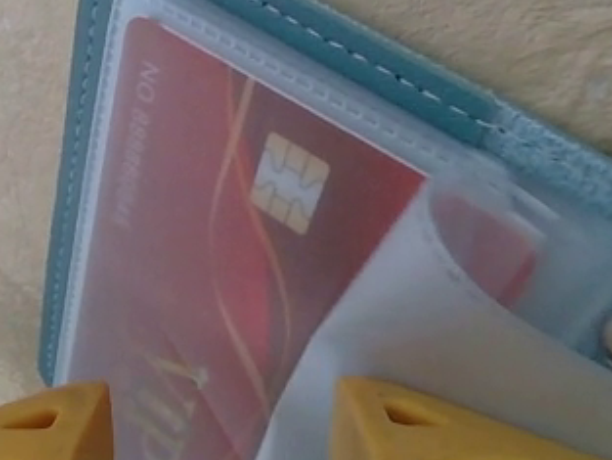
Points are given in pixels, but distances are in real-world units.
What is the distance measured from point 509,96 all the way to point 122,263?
70 millimetres

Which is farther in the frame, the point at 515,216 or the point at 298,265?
the point at 298,265

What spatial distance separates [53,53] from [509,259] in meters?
0.079

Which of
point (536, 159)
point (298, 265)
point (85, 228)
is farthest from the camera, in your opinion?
point (85, 228)

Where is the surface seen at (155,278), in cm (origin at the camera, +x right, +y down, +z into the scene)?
(-2.4, 0.8, 12.1)

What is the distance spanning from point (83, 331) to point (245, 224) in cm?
5.4

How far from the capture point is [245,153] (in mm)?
99

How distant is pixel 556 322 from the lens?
83 mm

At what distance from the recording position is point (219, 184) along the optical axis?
0.104 metres

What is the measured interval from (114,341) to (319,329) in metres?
0.055

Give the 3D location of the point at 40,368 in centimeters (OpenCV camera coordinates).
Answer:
(-5.8, 3.0, 16.6)

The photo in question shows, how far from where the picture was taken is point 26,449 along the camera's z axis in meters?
0.074

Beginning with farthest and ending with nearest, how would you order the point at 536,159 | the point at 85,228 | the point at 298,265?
1. the point at 85,228
2. the point at 298,265
3. the point at 536,159

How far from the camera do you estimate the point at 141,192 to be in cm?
11.4

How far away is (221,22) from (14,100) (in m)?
0.057

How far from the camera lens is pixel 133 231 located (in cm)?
12.0

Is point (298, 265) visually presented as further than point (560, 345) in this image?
Yes

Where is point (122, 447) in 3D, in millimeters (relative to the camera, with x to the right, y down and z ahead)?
(-36, 42, 151)

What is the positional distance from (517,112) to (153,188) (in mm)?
55

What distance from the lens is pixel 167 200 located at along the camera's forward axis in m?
0.112

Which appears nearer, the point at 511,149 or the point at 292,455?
the point at 511,149

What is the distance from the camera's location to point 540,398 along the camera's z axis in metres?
0.082

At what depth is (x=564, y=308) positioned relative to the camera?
0.082 m
